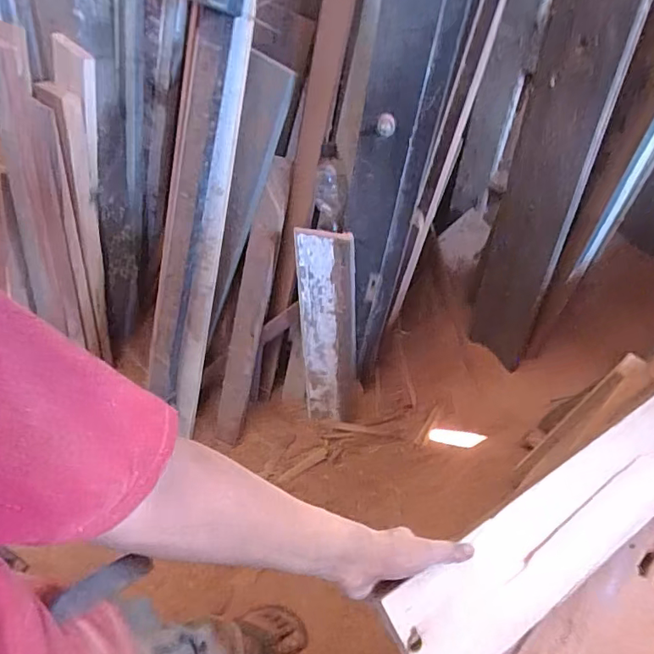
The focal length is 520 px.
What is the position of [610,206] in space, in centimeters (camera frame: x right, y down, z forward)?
(60.3, -25.7, 110.9)

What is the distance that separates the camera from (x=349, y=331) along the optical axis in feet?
4.328

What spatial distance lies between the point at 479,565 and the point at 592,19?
0.914 m

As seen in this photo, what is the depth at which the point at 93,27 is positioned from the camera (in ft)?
3.972

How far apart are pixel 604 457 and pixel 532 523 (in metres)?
0.146

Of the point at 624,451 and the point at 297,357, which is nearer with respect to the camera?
the point at 624,451

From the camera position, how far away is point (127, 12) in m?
1.184

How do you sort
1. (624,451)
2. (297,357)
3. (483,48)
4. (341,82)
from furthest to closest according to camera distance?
(297,357) > (341,82) > (483,48) > (624,451)

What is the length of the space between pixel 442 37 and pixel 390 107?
0.520 ft

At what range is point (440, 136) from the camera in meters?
1.109

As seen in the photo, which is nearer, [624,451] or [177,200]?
[624,451]

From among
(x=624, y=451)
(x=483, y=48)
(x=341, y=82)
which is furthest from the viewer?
(x=341, y=82)

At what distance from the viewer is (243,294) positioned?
54.33 inches

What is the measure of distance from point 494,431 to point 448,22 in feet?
3.448

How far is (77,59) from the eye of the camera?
3.676 ft

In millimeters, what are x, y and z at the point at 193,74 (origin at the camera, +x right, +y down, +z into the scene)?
(-281, -530, 1093)

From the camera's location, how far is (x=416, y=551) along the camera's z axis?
0.519m

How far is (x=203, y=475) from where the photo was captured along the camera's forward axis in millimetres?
391

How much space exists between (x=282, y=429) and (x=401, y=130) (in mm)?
903

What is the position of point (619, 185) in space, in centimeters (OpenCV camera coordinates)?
(59.7, -28.8, 106.4)

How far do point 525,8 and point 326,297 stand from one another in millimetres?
777

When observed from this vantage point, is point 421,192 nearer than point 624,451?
No

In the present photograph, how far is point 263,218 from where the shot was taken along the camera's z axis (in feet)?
4.177
